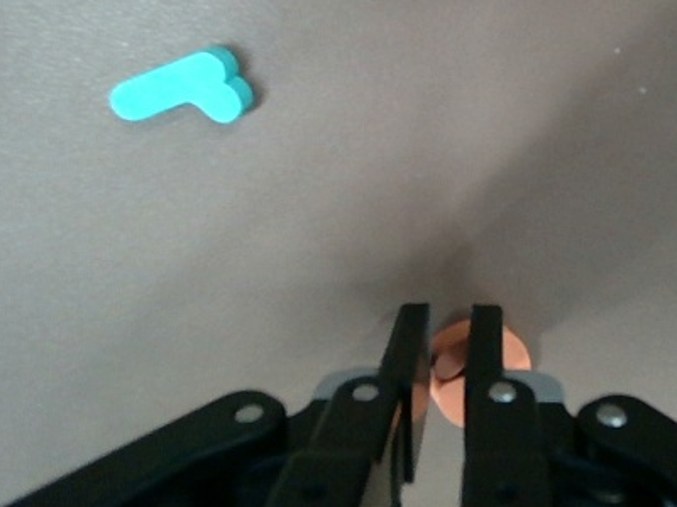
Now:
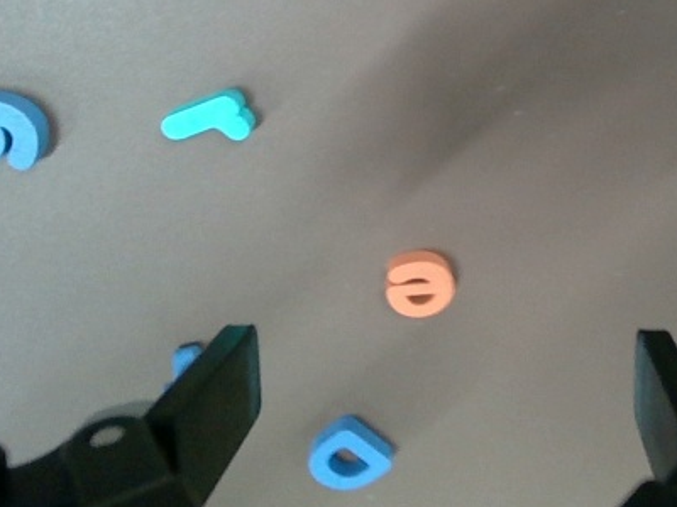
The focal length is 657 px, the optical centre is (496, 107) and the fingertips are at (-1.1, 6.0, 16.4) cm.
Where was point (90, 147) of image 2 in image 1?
[12, 138]
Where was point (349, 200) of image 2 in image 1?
[390, 223]
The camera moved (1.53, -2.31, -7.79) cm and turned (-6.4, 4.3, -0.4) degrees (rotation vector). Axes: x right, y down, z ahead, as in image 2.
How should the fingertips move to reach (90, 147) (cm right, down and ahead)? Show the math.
Same point in image 1: (12, 138)
Lens distortion: small
Corrected for the turn = (12, 138) rotated by (6.4, -4.3, 0.4) degrees = (-69, 60)
Shift in x = -69 - 90 = -159 px
Pixels from centre = -69 - 496 = -565 px
Depth = (focal length · move right - pixels from centre · move ahead) / shift = (657 · 1.53 - (-565) · (-7.79)) / (-159) = (1005.21 - 4401.35) / (-159) = -3396.14 / (-159) = 21.4 cm
Right of the camera = (x - centre x) · depth / focal length = (90 - 496) · 21.4 / 657 = -13.2 cm
Down from the camera = (y - centre y) · depth / focal length = (147 - 107) · 21.4 / 657 = 1.3 cm
Offset = (right, down, depth) - fingertips = (-13.2, 1.3, 21.4) - (-1.1, 6.0, 16.4) = (-12.1, -4.7, 5.0) cm
Between the fingers? no
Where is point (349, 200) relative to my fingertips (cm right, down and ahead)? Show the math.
Same point in image 1: (390, 223)
Lens distortion: small
Corrected for the turn = (390, 223) rotated by (6.4, -4.3, 0.4) degrees = (340, 149)
Shift in y = 149 - 200 = -51 px
Pixels from centre = 149 - 107 = 42 px
Depth = (focal length · move down - pixels from centre · move ahead) / shift = (657 · (-2.31) - 42 · (-7.79)) / (-51) = (-1517.67 - (-327.18)) / (-51) = -1190.49 / (-51) = 23.3 cm
Right of the camera = (x - centre x) · depth / focal length = (349 - 496) · 23.3 / 657 = -5.2 cm
Down from the camera = (y - centre y) · depth / focal length = (200 - 107) · 23.3 / 657 = 3.3 cm
Offset = (right, down, depth) - fingertips = (-5.2, 3.3, 23.3) - (-1.1, 6.0, 16.4) = (-4.1, -2.7, 6.9) cm
Between the fingers? no
